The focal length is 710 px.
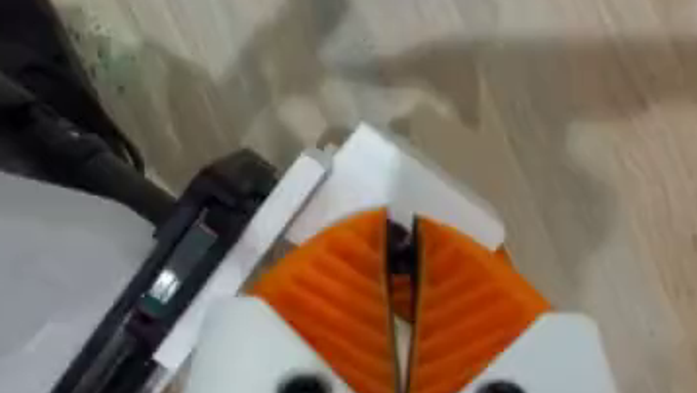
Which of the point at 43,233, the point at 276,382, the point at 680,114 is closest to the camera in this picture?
the point at 276,382

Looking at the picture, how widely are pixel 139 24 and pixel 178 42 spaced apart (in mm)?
24

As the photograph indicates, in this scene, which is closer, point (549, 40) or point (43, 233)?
point (43, 233)

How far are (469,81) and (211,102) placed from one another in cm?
14.4

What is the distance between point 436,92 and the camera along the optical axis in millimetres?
385

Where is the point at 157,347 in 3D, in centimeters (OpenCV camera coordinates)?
(-5.4, 4.3, 20.4)

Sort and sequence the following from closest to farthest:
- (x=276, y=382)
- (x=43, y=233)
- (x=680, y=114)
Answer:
(x=276, y=382) → (x=43, y=233) → (x=680, y=114)

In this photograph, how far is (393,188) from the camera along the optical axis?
0.21m

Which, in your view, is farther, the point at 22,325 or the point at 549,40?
the point at 549,40

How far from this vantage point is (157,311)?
0.20 metres

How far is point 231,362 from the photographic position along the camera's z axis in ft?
0.31

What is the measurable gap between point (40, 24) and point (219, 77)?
0.339 feet

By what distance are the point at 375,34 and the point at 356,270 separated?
28.2 cm

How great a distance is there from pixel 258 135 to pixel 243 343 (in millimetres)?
314

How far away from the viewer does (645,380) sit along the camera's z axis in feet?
1.26

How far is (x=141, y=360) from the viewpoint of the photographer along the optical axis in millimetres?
206

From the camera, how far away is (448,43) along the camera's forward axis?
382mm

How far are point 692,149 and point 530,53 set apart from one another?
0.10 metres

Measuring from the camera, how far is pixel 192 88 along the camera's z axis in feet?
1.34

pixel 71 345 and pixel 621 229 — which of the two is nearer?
pixel 71 345

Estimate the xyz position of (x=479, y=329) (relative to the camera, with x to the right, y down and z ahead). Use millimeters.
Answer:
(20, 21, 109)

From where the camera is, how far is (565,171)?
378 mm

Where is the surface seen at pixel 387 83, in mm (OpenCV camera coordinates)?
(22, -62, 389)
